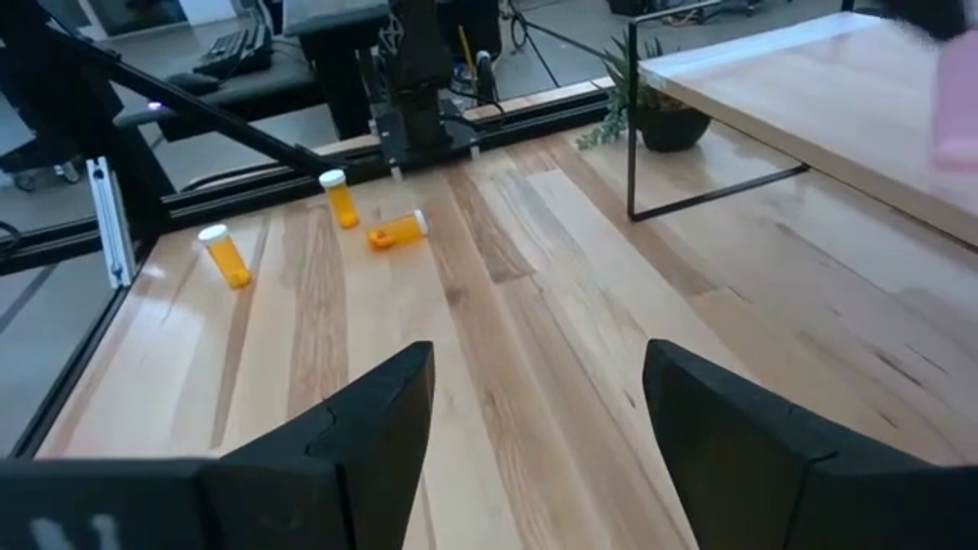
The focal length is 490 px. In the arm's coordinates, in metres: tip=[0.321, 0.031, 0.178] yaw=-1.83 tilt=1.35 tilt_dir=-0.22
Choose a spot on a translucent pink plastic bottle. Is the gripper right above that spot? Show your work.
Translucent pink plastic bottle: pixel (955, 97)
Going straight down, the gripper lands: below the picture
Gap right in the picture ≈ 0.166 m
Gap up in the picture ≈ 0.111 m
Picture right, in the arm's axes = (cos(yaw), sin(yaw)) = (cos(-1.83), sin(-1.83)) = (-0.256, -0.967)
Picture up, in the arm's axes = (-sin(yaw), cos(yaw)) = (0.967, -0.256)
Move = gap right · picture right + gap up · picture up = 0.166 · (-0.256, -0.967) + 0.111 · (0.967, -0.256) = (0.065, -0.189) m
New position = tip + move = (0.321, 0.031) + (0.065, -0.189) = (0.386, -0.158) m
Length of the move = √(0.065² + (-0.189)²) = 0.200 m
Lined up (within 0.02 m)? 0.200 ≥ 0.02, so no
